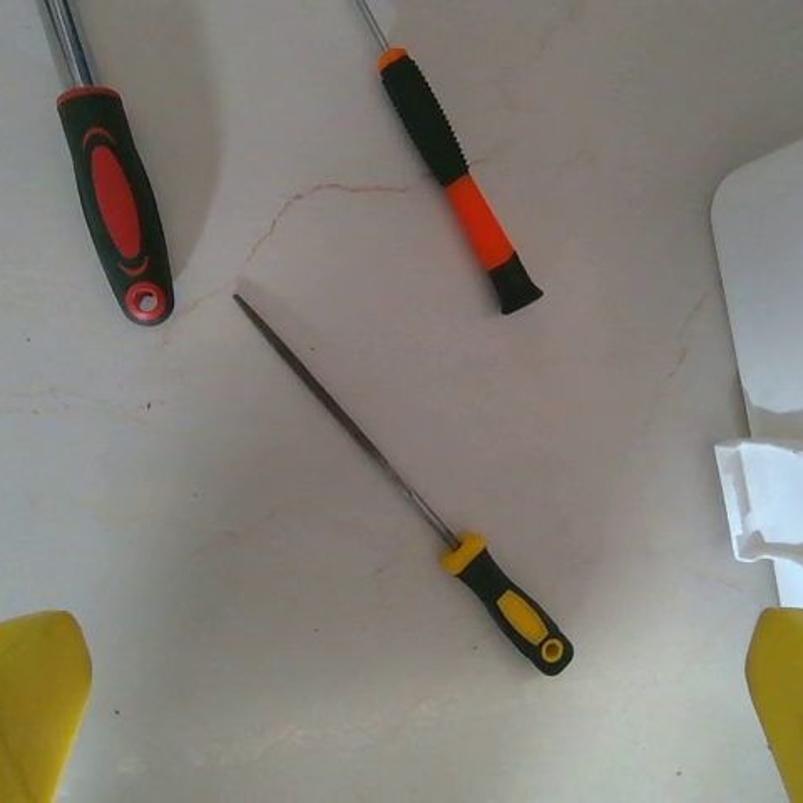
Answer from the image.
Operator: If the robot moves its gripper to the left, does the gripper head toward the loose yellow-and-black screwdriver near 507,603? Answer yes or no.
Robot: no
Operator: To put the loose yellow-and-black screwdriver near 507,603 at the orange-and-black screwdriver near 464,188, which way in the frame must it move? Answer with up or down.
Robot: up
Operator: which way do i move the gripper sideways to line up with the orange-and-black screwdriver near 464,188?
Robot: right
